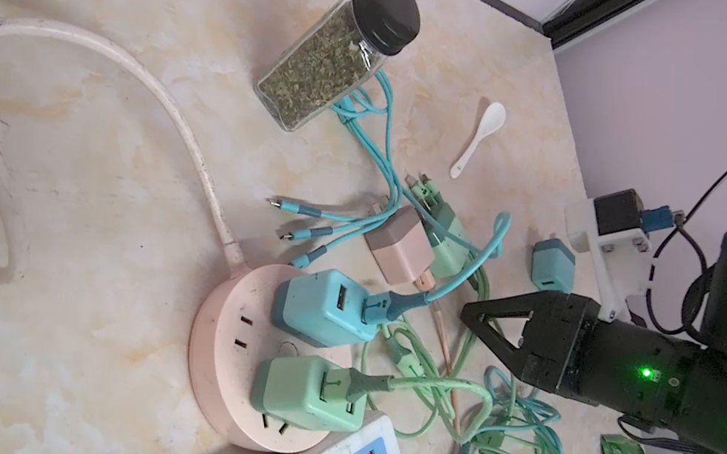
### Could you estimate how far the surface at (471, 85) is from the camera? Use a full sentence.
Seen from the camera, the surface at (471, 85) lies at a depth of 23.1 inches.

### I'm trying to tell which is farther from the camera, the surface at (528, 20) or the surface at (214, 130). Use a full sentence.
Measured from the camera, the farther of the surface at (528, 20) and the surface at (214, 130) is the surface at (528, 20).

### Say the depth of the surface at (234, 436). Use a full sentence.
Judging by eye, the surface at (234, 436) is 10.0 inches from the camera.

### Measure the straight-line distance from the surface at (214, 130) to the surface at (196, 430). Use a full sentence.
Between the surface at (214, 130) and the surface at (196, 430), the distance is 6.9 inches.

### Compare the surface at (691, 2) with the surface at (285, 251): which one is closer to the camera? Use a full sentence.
Weighing the surface at (691, 2) against the surface at (285, 251) for camera distance, the nearer is the surface at (285, 251).

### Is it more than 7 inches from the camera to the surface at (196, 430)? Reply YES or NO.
YES

